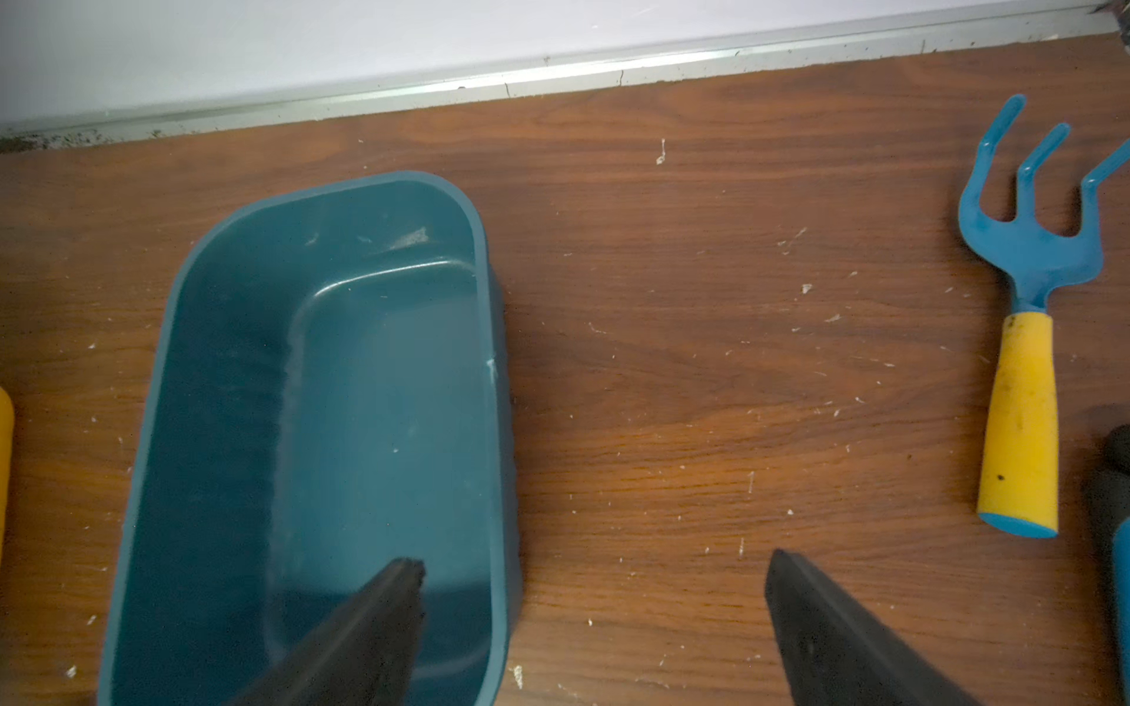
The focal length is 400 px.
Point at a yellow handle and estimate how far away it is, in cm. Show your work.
Pixel: (1018, 503)
Edges: (1017, 313), (1017, 534)
Span in the image = 534 - 313 = 221 px
True span ~ 10.2 cm
Depth = focal length * true span / span in the image = 400 * 10.2 / 221 = 18.5 cm
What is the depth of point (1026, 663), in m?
0.18
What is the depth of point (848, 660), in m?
0.06
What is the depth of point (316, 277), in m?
0.25
